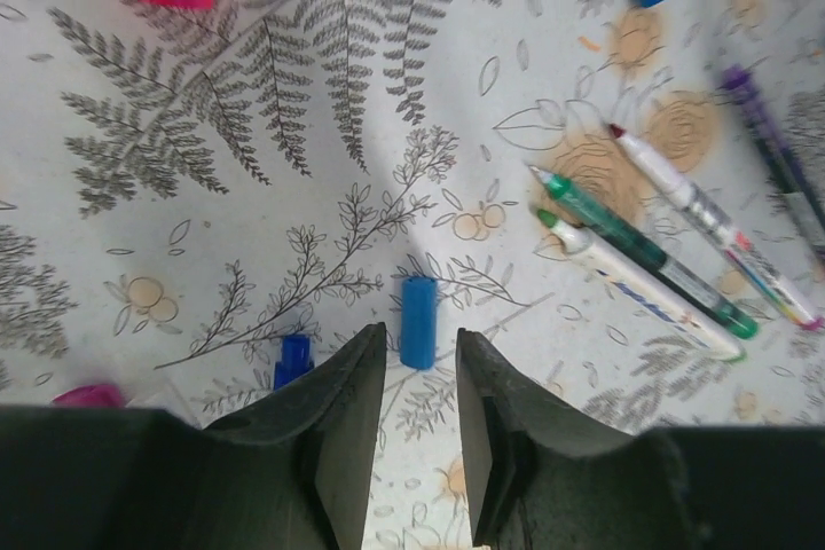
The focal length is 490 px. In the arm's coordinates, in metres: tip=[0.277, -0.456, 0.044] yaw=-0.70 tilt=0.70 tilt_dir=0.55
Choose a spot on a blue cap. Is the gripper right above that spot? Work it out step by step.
Blue cap: at (419, 289)
Spot straight below the gripper: (402, 323)
Offset right in the picture ≈ 0.005 m
Offset up in the picture ≈ 0.012 m
Picture right, in the arm's axes = (cos(yaw), sin(yaw)) = (cos(-0.70), sin(-0.70)) = (0.765, -0.644)
Picture up, in the arm's axes = (-sin(yaw), cos(yaw)) = (0.644, 0.765)
Move = offset right · picture right + offset up · picture up = 0.005 · (0.765, -0.644) + 0.012 · (0.644, 0.765) = (0.012, 0.006) m
New position = tip + move = (0.277, -0.456) + (0.012, 0.006) = (0.289, -0.450) m
Length of the move = √(0.012² + 0.006²) = 0.013 m
Lined up (within 0.02 m)? 0.013 < 0.02, so yes
